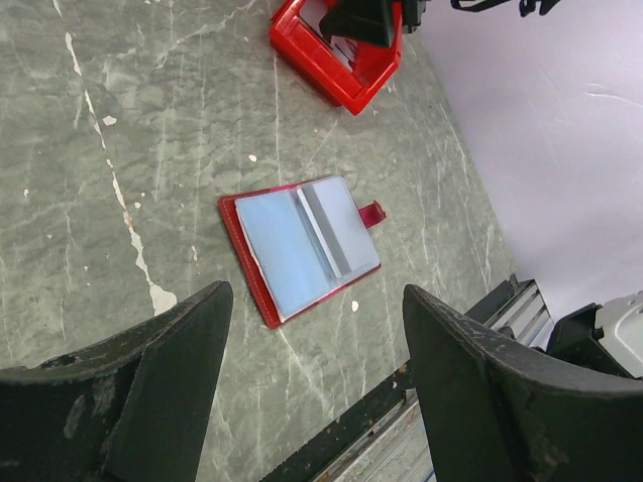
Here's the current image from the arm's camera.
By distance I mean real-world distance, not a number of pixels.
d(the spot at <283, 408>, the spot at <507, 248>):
53 cm
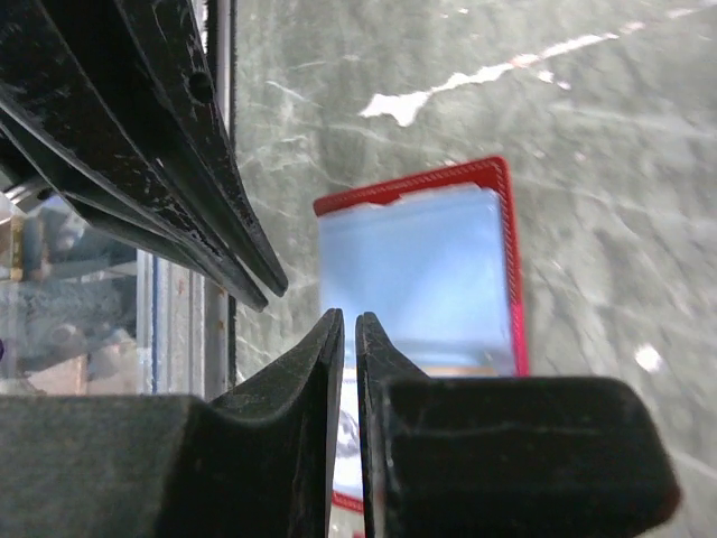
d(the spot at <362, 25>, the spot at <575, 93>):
12 cm
